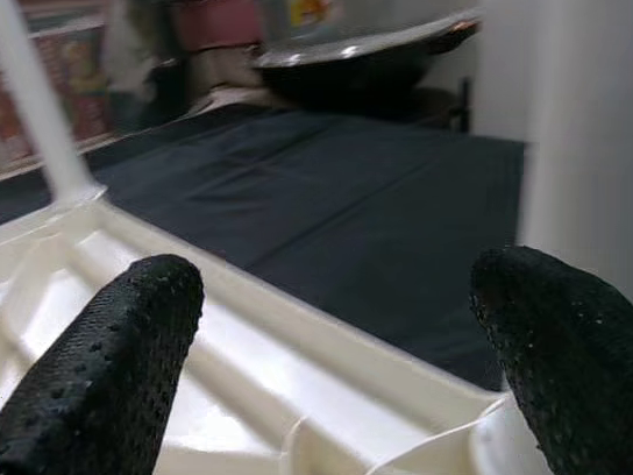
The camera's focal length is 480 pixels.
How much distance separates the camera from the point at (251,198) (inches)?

Around 19.3 in.

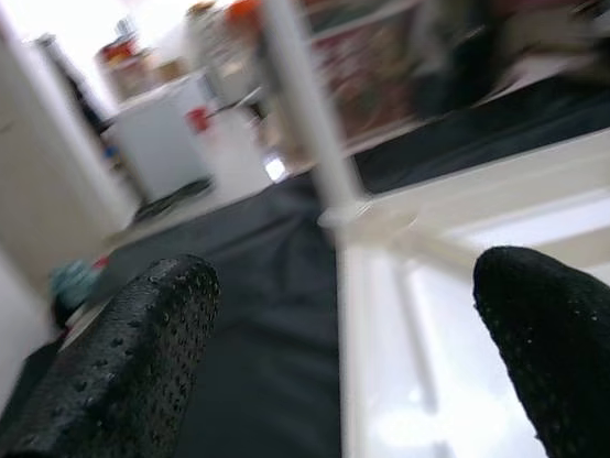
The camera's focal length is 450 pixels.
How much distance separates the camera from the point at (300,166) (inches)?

Around 34.3 in.

